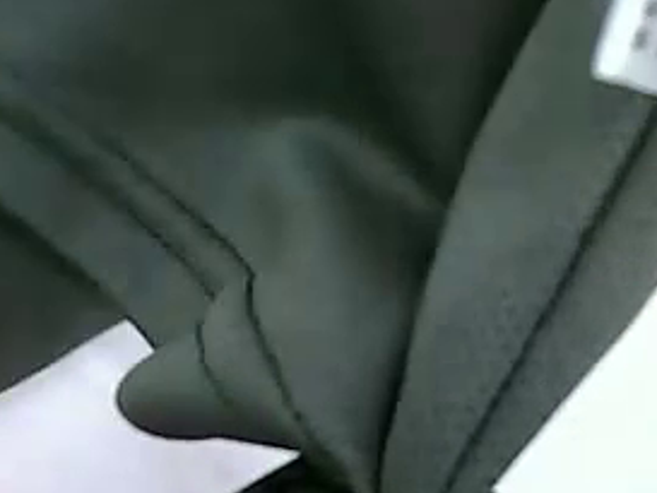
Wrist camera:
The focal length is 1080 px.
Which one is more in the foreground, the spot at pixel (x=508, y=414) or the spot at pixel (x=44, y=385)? Going with the spot at pixel (x=508, y=414).
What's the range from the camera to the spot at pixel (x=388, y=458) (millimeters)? The camera is 120mm from the spot at pixel (x=388, y=458).
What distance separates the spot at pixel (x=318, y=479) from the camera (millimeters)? Depth: 126mm.
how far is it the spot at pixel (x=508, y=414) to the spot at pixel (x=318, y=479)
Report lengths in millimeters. Around 24mm.
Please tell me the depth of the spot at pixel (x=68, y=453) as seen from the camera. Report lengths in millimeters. It's 220mm away.
